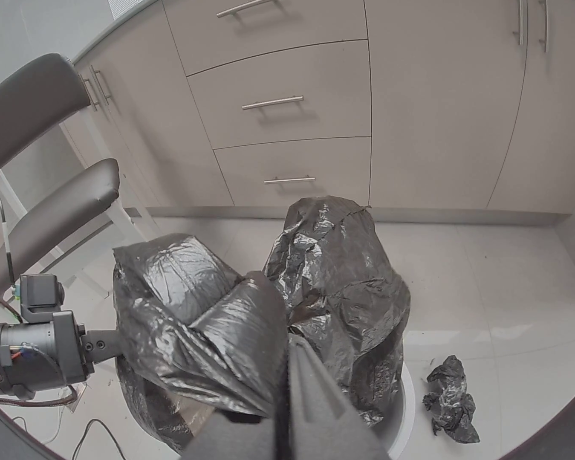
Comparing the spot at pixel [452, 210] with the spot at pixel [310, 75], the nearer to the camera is the spot at pixel [310, 75].
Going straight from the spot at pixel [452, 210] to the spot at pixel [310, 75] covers 60.5cm.
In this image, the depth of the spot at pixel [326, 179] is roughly 61.2cm.
